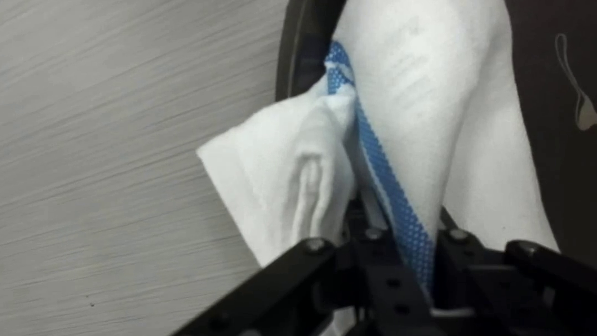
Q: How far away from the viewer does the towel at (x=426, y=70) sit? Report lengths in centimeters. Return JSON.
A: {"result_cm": 13.8}
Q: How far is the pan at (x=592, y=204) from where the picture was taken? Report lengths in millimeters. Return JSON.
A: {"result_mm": 183}
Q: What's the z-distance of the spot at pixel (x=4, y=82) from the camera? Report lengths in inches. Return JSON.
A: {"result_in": 10.3}
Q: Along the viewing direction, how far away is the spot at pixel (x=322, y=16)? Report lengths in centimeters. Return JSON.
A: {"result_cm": 15.5}
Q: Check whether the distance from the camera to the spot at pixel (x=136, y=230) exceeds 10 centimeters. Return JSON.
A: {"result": true}
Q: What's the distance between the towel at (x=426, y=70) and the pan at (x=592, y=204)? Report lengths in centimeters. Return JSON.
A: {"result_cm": 11.5}
